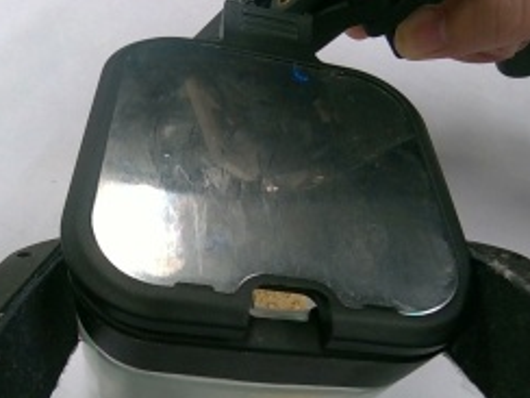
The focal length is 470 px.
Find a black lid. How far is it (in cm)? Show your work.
Location: (257, 177)
Edge pixels: (75, 172), (461, 234)
Apparent span = √((461 - 75)² + (234 - 172)²) = 391 px
Real span ≈ 6.8 cm
Depth = focal length × real span / apparent span = 470 × 6.8 / 391 = 8.2 cm
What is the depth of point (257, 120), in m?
0.09
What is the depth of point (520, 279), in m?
0.08
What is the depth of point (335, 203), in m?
0.08
